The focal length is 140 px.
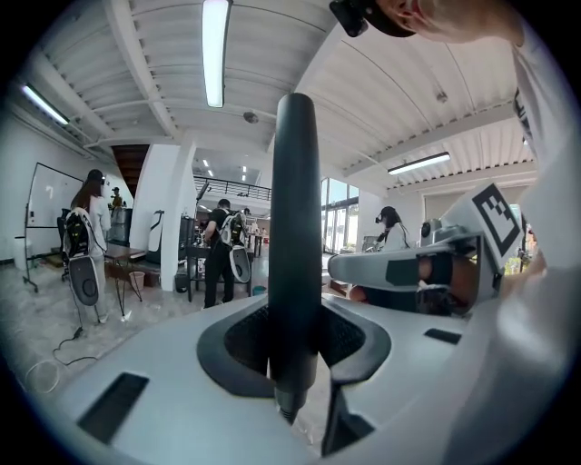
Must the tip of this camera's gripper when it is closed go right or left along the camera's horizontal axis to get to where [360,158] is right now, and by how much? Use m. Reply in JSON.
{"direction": "right", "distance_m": 1.440}

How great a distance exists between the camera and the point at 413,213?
2964mm

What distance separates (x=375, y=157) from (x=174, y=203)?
3691 mm

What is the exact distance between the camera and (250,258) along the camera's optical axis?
1.965 metres

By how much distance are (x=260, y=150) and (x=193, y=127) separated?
51.94 inches

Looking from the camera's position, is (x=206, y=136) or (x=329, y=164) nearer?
(x=206, y=136)

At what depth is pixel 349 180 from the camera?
3.184m

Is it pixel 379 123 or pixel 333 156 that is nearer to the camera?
pixel 379 123

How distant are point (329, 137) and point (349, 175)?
1217 mm

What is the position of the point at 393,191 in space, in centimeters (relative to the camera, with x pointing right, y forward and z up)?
(306.4, 346.8, 113.3)

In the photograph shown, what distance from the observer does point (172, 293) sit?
1.686 meters

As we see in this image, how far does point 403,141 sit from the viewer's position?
164.8cm

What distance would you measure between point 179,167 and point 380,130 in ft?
10.809

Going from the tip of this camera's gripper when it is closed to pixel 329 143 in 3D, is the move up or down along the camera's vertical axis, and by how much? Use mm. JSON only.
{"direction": "up", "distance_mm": 1608}

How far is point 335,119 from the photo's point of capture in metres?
1.618

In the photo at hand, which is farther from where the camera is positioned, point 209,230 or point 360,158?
point 360,158

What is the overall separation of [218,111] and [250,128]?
1.949 ft

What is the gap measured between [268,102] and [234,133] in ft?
3.173

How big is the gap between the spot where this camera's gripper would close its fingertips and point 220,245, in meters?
1.701

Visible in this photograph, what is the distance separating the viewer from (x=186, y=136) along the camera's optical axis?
181.0cm

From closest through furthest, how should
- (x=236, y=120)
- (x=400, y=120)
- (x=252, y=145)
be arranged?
(x=400, y=120)
(x=236, y=120)
(x=252, y=145)

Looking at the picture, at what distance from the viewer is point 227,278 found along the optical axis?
67.53 inches

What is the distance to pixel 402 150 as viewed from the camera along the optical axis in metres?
1.710

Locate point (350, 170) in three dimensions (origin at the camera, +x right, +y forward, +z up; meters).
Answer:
(1.383, 2.885, 1.361)

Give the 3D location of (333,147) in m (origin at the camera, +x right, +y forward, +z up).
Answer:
(0.803, 2.308, 1.541)

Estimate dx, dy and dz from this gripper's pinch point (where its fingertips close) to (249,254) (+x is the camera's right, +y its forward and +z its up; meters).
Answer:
(-0.623, 1.835, -0.326)

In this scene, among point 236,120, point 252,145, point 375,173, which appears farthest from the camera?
point 375,173
